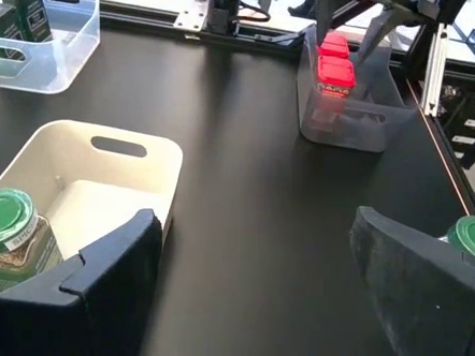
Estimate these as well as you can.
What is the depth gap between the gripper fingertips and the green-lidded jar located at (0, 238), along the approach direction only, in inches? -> 3.5
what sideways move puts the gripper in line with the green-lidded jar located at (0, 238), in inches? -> left 5.9
